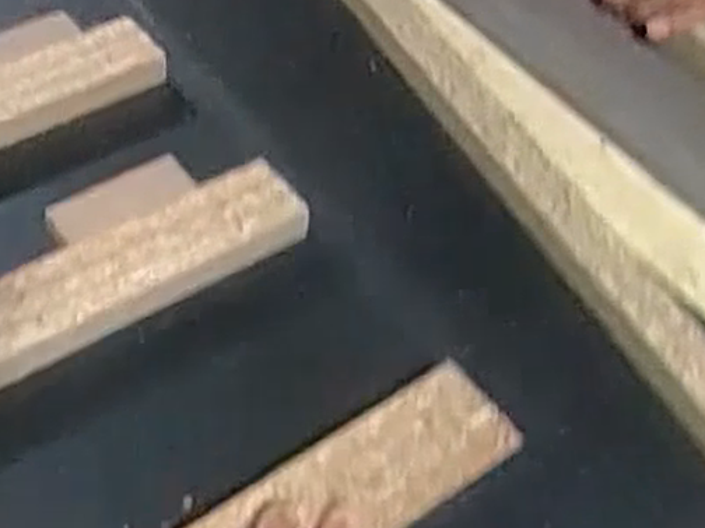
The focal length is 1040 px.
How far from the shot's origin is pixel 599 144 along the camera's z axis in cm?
68.2

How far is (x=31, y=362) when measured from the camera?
0.50 meters

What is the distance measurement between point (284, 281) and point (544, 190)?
0.16 m

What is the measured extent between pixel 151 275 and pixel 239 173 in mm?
85

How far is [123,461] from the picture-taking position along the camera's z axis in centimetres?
50.5

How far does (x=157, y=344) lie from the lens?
0.54 metres

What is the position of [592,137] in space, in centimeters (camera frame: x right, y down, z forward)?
(15.3, -8.2, 68.7)

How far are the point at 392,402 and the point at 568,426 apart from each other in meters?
0.10

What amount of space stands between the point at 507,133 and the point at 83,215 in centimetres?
25.3

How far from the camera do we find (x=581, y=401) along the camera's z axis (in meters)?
0.55

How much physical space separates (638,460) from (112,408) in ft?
0.84

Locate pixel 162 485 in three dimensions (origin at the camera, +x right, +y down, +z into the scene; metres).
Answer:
(-0.091, 0.106, 0.504)

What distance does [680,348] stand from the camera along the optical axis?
1.808 ft

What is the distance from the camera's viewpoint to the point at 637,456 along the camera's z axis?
0.53 m

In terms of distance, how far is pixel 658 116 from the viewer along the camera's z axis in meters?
0.73

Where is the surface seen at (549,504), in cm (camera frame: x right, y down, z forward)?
(9.1, 11.2, 51.7)

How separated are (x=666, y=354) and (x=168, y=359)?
0.25m

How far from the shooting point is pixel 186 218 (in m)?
0.56
